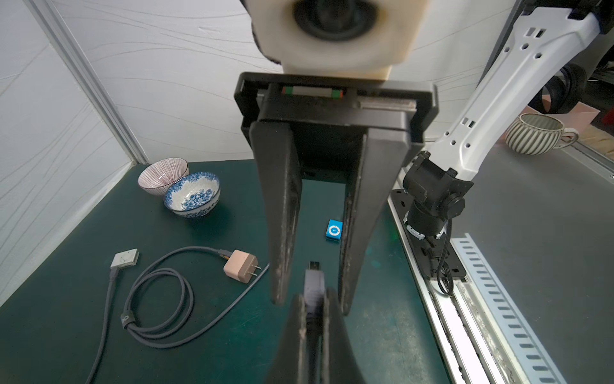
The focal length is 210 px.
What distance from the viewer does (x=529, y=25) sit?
9.94 inches

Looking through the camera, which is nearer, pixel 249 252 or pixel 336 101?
pixel 336 101

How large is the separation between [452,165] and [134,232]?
625 mm

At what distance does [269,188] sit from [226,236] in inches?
15.23

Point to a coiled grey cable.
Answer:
(127, 319)

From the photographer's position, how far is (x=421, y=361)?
0.286m

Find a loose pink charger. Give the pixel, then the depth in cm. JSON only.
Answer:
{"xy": [241, 265], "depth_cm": 37.1}

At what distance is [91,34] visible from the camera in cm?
49.9

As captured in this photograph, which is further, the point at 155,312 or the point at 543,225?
the point at 543,225

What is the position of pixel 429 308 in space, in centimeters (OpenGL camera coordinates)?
(19.3, -17.6, -32.8)

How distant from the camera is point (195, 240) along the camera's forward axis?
1.474 feet

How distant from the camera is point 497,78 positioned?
273mm

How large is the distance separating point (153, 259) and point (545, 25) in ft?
2.202

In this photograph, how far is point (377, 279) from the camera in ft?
1.204

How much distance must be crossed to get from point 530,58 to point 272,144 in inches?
13.23

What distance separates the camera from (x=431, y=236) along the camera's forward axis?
399 mm

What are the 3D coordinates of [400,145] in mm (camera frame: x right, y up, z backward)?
(44, 17, -96)

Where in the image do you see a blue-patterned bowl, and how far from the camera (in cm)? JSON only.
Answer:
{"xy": [192, 195], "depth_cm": 52.0}

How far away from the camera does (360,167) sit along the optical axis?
0.099 metres

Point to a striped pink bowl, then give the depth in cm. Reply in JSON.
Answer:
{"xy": [162, 174], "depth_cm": 55.6}

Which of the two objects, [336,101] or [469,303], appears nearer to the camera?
[336,101]
